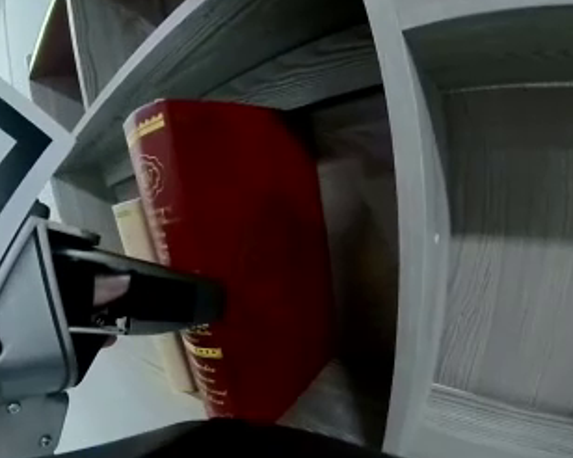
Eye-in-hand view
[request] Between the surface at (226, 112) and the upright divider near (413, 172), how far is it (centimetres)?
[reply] 12.9 centimetres
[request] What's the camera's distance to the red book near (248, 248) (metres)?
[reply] 0.196 metres
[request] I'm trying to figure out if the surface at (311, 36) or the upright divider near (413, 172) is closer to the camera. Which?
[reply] The upright divider near (413, 172)
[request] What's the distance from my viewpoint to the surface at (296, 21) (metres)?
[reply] 0.193 metres
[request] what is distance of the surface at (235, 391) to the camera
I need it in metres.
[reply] 0.182 metres
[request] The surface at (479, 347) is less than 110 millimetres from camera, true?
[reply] No
